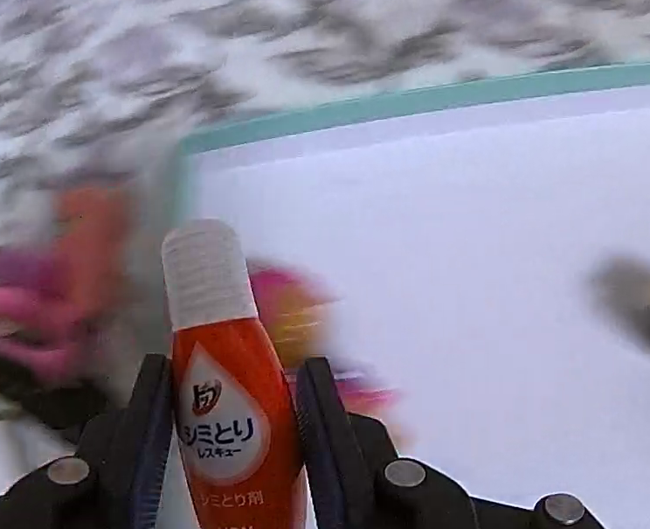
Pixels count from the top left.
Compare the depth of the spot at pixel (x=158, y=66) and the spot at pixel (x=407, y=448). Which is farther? spot at pixel (x=158, y=66)
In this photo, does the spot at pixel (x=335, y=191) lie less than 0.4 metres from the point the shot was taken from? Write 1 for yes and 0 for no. 1
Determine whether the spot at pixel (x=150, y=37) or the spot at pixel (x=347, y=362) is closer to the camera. spot at pixel (x=347, y=362)
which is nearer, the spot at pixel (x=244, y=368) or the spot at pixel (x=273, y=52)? spot at pixel (x=244, y=368)
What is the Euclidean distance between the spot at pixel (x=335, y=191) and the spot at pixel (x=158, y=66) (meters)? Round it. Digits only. 0.14
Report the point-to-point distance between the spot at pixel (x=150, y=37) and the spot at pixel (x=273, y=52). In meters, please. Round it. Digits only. 0.08
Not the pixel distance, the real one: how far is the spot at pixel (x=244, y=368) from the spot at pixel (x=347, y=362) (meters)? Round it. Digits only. 0.11
